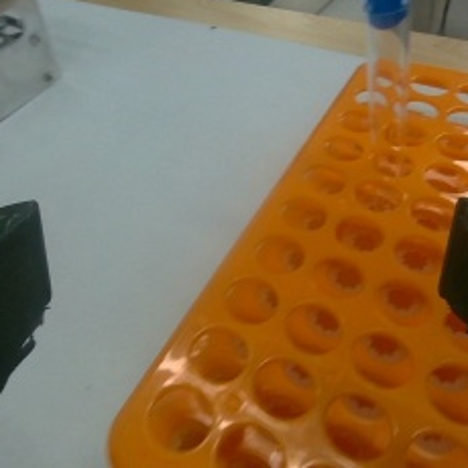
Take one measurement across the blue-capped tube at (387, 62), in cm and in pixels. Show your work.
Actual span ≈ 1.4 cm
Edges: (367, 62), (407, 62)
Apparent span = 407 − 367 = 40 px
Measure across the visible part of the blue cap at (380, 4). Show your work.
Actual span ≈ 1.3 cm
Edges: (365, 4), (407, 4)
Apparent span = 407 − 365 = 42 px
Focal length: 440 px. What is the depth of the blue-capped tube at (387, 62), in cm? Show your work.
Depth = focal length × actual span ÷ apparent span = 440 × 1.4 ÷ 40 = 15.4 cm
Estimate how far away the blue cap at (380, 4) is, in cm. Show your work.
Depth = focal length × actual span ÷ apparent span = 440 × 1.3 ÷ 42 = 13.6 cm
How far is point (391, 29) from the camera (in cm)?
14.4
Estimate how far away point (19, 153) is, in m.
0.296
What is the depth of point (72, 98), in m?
0.336
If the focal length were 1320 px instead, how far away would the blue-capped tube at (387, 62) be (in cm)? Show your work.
Depth = focal length × actual span ÷ apparent span = 1320 × 1.4 ÷ 40 = 46.2 cm
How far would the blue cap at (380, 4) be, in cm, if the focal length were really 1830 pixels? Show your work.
Depth = focal length × actual span ÷ apparent span = 1830 × 1.3 ÷ 42 = 56.6 cm
